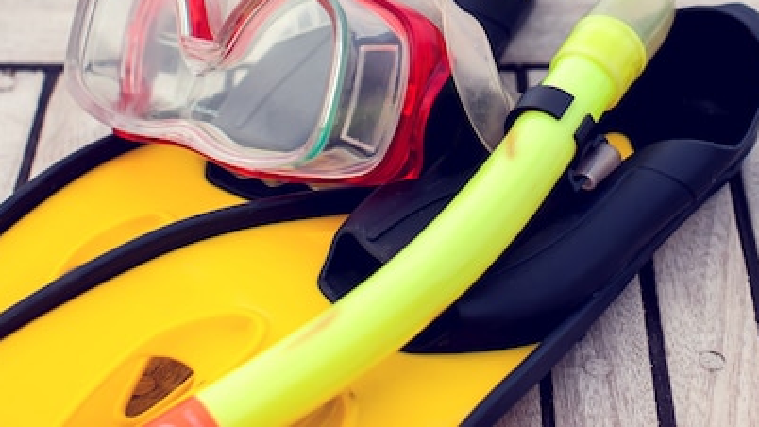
The depth of the diving mask @ x=259, y=55 is 81.3 centimeters.
Seen from the camera, the mask lens @ x=129, y=33 lies at a depth of 82.0 centimeters.
